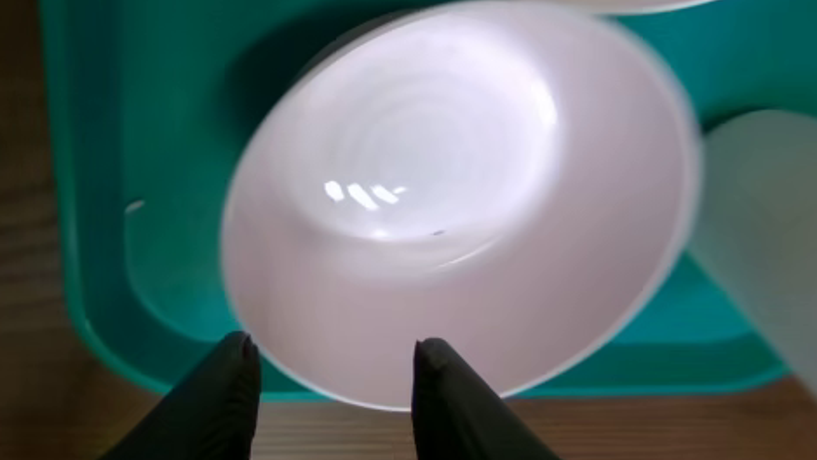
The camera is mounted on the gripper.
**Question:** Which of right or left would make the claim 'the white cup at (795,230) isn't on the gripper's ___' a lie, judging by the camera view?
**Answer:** right

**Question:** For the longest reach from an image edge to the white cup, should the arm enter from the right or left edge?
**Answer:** left

